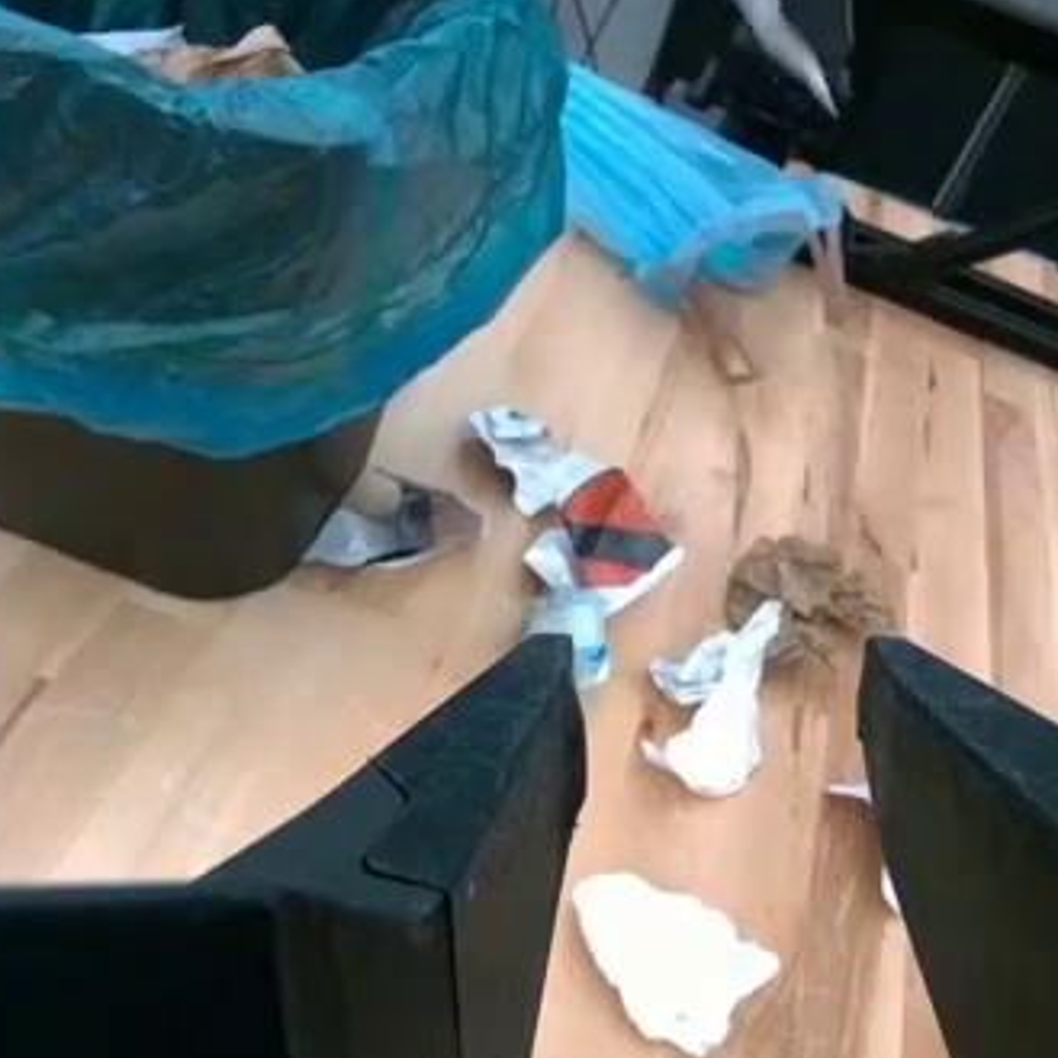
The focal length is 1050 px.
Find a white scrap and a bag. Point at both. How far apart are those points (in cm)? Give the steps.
White scrap: at (676, 963), depth ~ 37.9 cm
Bag: at (91, 242), depth ~ 27.8 cm
Difference in the image plane ~ 28.7 cm
Depth difference = 37.9 - 27.8 = 10.1 cm
Distance = sqrt(difference in the image plane**2 + depth difference**2) = sqrt(28.7**2 + 10.1**2) = 30.4 cm
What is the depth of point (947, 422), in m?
0.723
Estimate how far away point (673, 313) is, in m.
0.707
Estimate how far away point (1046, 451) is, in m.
0.739
